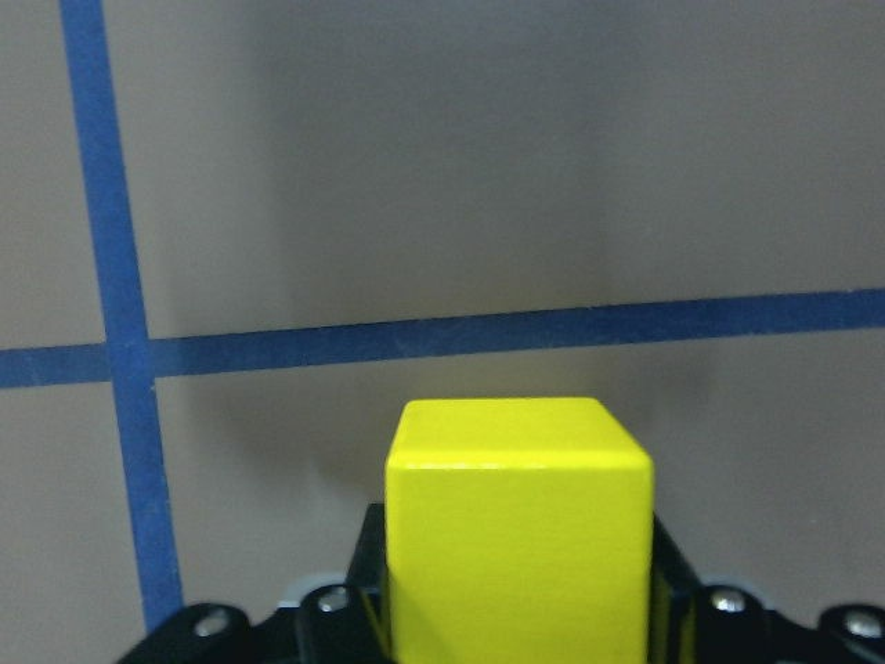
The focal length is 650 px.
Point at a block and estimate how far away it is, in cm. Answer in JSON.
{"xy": [517, 501], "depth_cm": 12.5}
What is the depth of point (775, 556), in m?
0.18
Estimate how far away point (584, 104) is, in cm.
16.2
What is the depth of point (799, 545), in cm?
18.2
